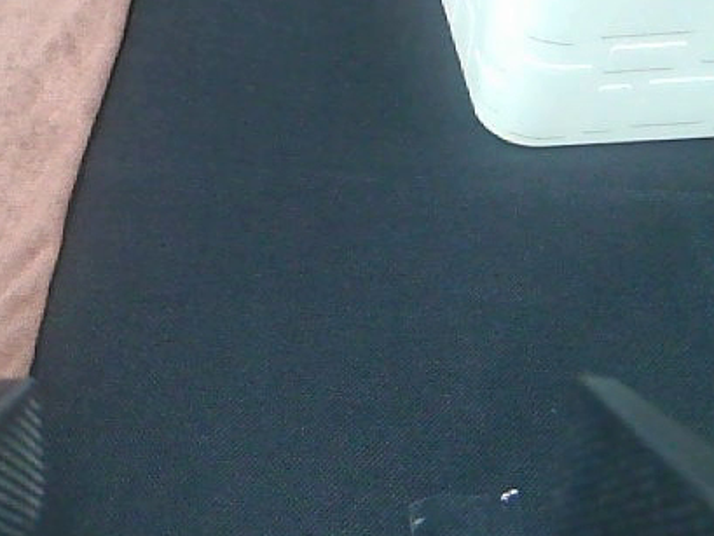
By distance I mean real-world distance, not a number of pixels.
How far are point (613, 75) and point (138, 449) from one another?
29.6 centimetres

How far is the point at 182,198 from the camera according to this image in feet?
1.493

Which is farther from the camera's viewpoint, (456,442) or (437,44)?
(437,44)

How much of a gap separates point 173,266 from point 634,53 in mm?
252

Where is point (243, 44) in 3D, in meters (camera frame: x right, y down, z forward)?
(-0.070, -0.138, 0.529)

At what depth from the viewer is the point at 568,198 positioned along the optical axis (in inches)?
18.70

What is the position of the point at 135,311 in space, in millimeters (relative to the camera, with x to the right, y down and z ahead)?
(-106, 21, 413)

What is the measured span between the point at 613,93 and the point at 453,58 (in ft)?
0.355

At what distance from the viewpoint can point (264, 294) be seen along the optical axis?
42.5 cm

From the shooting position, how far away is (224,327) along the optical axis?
41.2 centimetres

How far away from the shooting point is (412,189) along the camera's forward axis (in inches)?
18.52

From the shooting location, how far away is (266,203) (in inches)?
18.00

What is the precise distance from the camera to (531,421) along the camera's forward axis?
15.65 inches

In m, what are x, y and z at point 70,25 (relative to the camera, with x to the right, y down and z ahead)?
(-0.178, -0.151, 0.527)

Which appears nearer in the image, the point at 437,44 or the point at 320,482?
the point at 320,482

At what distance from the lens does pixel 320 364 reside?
40.5 cm

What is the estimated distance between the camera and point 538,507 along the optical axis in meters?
0.375

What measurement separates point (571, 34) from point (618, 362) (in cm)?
15.8

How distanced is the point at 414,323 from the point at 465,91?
0.548ft

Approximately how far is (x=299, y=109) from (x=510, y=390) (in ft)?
0.664
